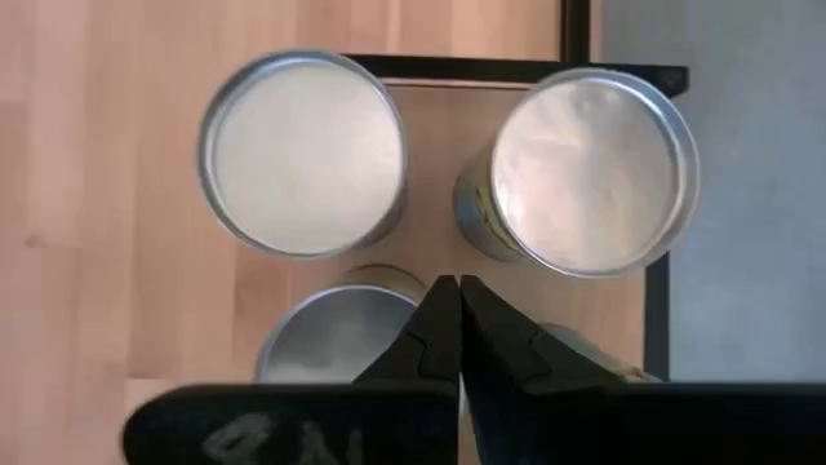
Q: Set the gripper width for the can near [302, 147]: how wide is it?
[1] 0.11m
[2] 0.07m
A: 2
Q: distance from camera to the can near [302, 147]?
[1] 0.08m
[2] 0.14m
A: 2
